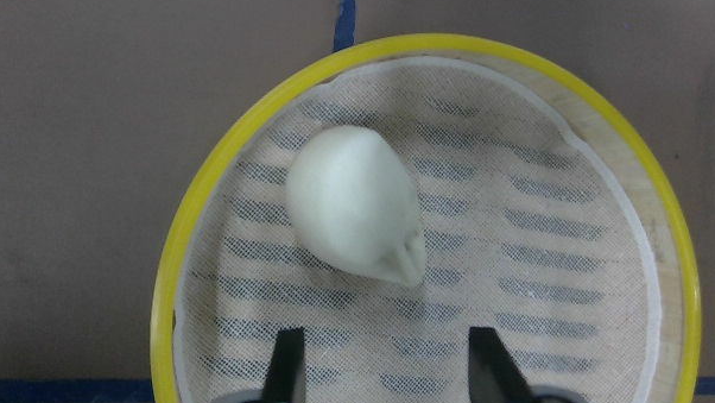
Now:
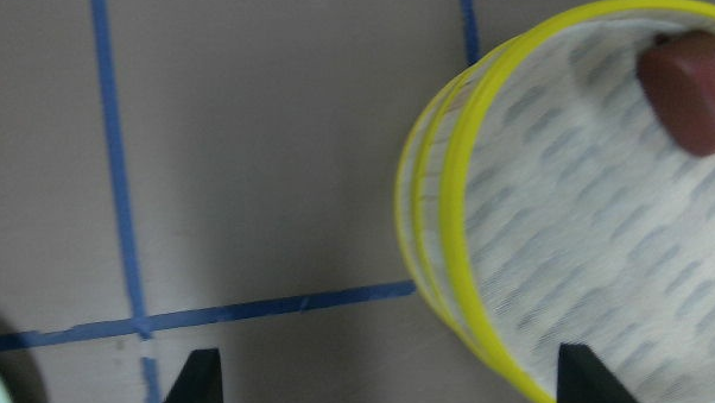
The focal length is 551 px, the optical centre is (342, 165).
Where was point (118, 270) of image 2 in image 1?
out of view
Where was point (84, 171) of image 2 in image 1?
out of view
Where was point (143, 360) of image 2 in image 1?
out of view
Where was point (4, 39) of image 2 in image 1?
out of view
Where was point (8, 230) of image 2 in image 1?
out of view
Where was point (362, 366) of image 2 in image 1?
out of view
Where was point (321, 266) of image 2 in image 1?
out of view
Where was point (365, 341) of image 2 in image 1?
out of view
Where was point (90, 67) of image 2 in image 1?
out of view
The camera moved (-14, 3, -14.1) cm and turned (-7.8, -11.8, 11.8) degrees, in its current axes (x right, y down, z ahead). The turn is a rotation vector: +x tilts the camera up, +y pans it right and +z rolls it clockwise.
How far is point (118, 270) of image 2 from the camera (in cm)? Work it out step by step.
Match in image 1: out of view, so can't triangulate
Depth ≈ 38.2 cm
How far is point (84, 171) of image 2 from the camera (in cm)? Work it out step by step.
Match in image 1: out of view, so can't triangulate
Depth ≈ 38.3 cm
